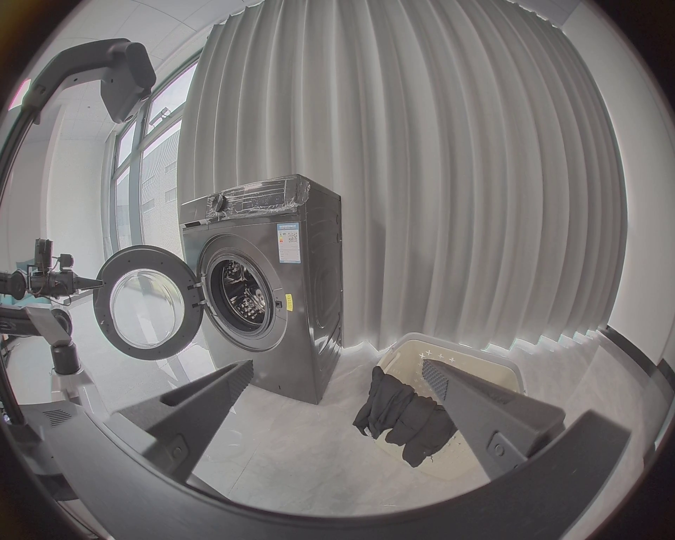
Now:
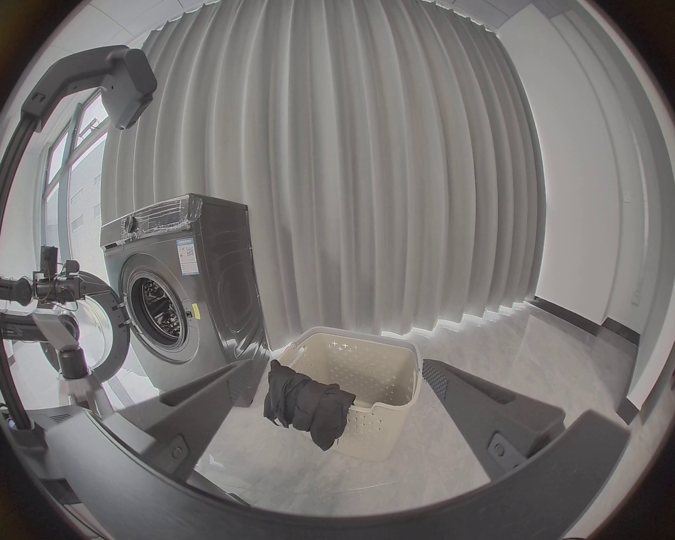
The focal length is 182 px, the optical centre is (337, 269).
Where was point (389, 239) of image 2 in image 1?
[484, 246]
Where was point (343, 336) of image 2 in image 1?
[439, 346]
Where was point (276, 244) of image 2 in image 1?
[365, 239]
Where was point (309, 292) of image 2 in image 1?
[394, 292]
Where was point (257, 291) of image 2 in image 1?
[341, 286]
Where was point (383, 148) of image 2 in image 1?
[482, 146]
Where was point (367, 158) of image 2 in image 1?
[467, 155]
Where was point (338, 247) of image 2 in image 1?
[432, 248]
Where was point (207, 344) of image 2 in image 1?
[293, 335]
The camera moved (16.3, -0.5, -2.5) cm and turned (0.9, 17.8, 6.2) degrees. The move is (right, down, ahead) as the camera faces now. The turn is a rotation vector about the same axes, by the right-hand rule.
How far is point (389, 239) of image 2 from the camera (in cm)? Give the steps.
Same point in image 1: (484, 246)
Lens distortion: too large to triangulate
Depth by eye ≈ 95.8 cm
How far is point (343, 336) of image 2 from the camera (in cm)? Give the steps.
Same point in image 1: (439, 346)
Lens distortion: too large to triangulate
Depth by eye ≈ 61.0 cm
